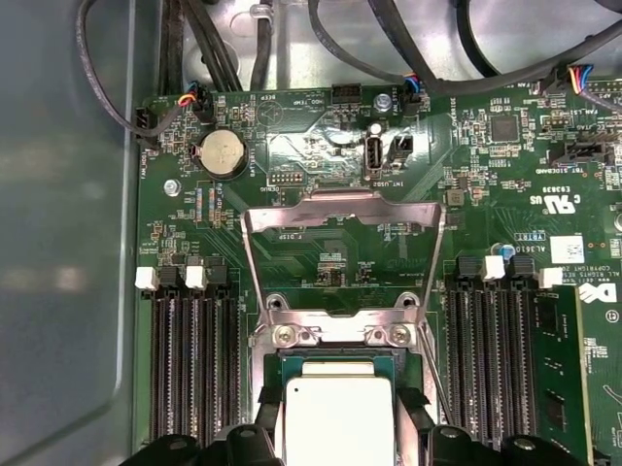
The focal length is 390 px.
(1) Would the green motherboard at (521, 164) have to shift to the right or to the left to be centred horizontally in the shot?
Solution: left
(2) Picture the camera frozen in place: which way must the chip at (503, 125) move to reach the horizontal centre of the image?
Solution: left
